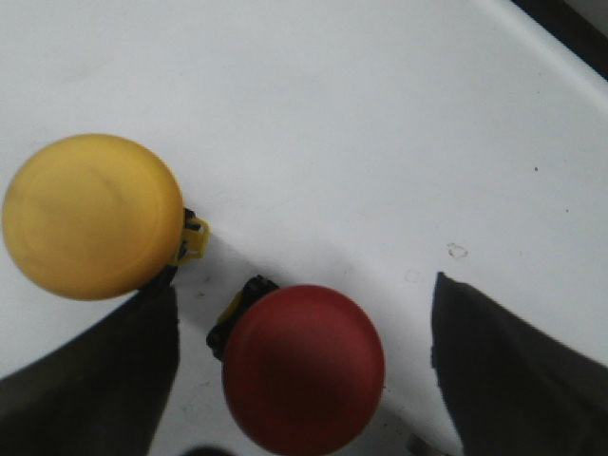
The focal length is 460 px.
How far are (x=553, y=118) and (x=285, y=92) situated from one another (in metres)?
0.129

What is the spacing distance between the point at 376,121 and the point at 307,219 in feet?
0.179

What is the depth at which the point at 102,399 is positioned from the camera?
8.3 centimetres

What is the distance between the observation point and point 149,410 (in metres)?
0.103

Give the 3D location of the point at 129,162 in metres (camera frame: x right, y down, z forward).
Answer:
(-0.041, -0.010, 0.110)

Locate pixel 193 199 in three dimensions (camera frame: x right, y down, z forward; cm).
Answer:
(-4.4, -0.3, 18.4)

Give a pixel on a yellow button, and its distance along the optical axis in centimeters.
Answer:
[92,217], 10.6 centimeters

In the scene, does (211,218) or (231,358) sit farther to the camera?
(211,218)

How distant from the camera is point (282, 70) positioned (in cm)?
20.0

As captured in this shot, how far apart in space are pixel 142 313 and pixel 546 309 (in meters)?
0.178

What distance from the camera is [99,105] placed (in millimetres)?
183

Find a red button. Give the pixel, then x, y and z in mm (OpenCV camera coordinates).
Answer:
(305,369), at (0, 38, 109)

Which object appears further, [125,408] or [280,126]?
[280,126]

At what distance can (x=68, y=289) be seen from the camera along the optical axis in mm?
104

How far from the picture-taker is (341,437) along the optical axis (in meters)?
0.107

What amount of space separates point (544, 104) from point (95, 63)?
0.201m

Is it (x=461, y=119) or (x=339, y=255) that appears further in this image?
(x=461, y=119)

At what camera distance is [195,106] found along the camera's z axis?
7.49 inches

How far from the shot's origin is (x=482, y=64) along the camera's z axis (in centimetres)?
22.0
